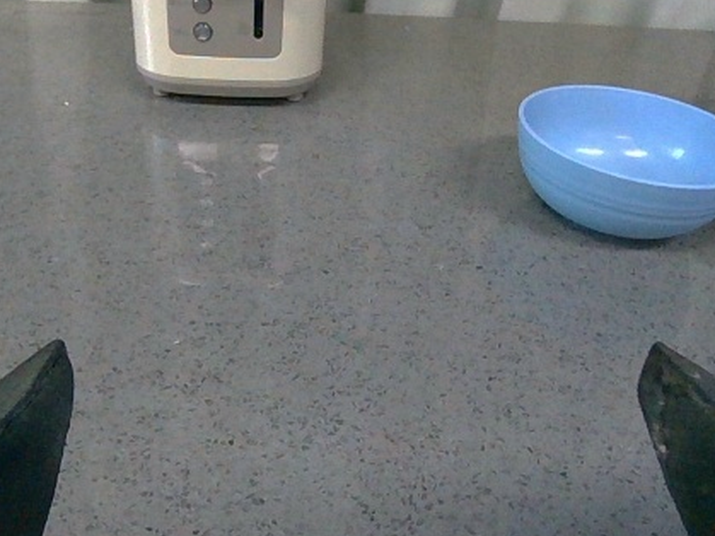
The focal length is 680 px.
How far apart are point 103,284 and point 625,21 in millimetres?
720

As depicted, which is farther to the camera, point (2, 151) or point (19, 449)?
point (2, 151)

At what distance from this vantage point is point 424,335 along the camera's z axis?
1.095 feet

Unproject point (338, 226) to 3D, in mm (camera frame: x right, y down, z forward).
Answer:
(-12, -25, 406)

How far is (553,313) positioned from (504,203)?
0.107m

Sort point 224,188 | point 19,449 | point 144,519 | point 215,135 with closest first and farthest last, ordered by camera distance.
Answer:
point 19,449
point 144,519
point 224,188
point 215,135

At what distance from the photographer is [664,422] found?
102 millimetres

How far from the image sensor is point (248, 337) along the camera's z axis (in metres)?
0.320

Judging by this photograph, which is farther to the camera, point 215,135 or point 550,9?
point 550,9

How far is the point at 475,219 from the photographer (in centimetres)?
42.6

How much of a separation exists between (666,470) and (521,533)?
6.46 inches

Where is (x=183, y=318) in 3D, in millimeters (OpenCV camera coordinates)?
(-84, 24, 325)

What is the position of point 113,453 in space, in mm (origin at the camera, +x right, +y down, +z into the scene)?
(-94, 71, 258)

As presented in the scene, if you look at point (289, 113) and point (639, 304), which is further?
point (289, 113)

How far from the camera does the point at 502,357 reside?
0.326 metres

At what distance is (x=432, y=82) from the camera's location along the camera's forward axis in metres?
0.618

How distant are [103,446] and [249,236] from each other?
0.160 meters

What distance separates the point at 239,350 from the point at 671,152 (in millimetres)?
313

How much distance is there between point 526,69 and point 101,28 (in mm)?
437

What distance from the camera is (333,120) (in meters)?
0.531

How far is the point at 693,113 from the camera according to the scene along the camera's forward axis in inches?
17.46

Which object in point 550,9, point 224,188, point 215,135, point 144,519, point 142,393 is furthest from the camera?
point 550,9

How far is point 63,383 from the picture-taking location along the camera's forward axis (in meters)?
0.094
